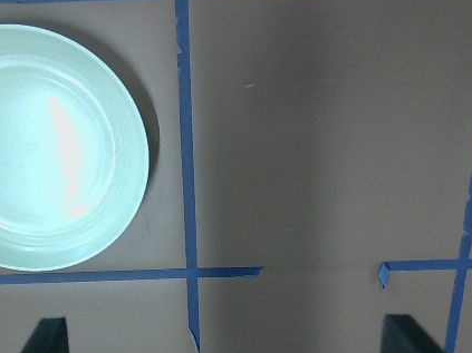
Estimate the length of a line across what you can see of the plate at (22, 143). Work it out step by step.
True span: about 19.8 cm
Edges: (21, 26), (21, 270)
Span in pixels = 270 - 26 = 244 px
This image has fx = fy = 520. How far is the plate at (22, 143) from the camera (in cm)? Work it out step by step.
Distance from the camera = focal length * true span / span in pixels = 520 * 19.8 / 244 = 42.2 cm
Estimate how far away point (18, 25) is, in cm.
39.7
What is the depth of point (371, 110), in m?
0.41
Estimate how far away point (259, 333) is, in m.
0.49
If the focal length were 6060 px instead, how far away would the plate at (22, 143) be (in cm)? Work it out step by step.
Distance from the camera = focal length * true span / span in pixels = 6060 * 19.8 / 244 = 491.8 cm
